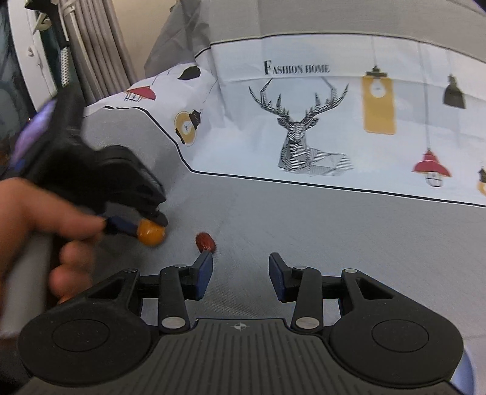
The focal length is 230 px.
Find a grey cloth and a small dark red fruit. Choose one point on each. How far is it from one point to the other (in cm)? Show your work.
Grey cloth: at (334, 231), depth ≈ 26.0 cm
Small dark red fruit: at (206, 242), depth ≈ 26.6 cm
Offset in the image plane ≈ 15.6 cm
Depth offset = 26.6 - 26.0 = 0.6 cm
Distance = sqrt(offset in the image plane^2 + depth offset^2) = sqrt(15.6^2 + 0.6^2) = 15.6 cm
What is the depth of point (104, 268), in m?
0.266
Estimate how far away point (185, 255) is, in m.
0.278
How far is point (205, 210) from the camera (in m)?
0.330
